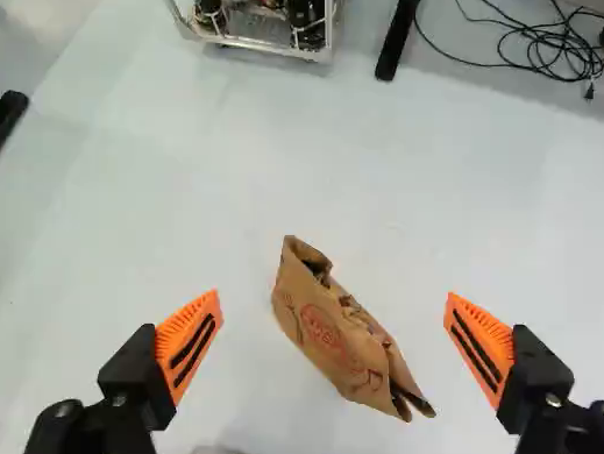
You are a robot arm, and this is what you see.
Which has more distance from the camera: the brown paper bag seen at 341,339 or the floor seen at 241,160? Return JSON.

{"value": "floor"}

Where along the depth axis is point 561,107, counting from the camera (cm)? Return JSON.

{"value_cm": 83.4}

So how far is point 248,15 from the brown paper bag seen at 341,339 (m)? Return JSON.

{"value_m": 0.990}

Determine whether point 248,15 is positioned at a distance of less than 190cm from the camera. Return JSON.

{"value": true}

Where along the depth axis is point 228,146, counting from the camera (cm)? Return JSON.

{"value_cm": 90.3}

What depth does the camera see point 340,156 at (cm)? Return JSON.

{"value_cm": 86.0}

